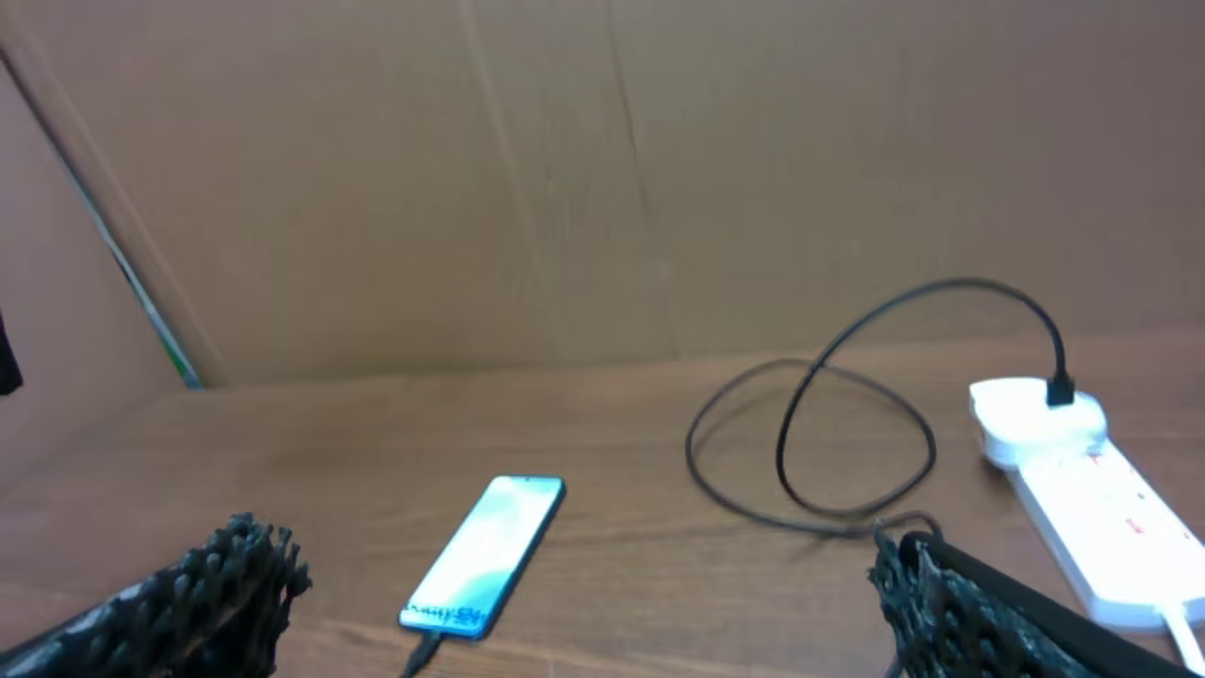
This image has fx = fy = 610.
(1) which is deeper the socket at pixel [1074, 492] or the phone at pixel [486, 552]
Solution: the phone
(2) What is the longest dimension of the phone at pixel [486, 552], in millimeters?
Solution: 153 millimeters
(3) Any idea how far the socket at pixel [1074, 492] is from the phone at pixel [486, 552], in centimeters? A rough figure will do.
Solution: 40 centimeters
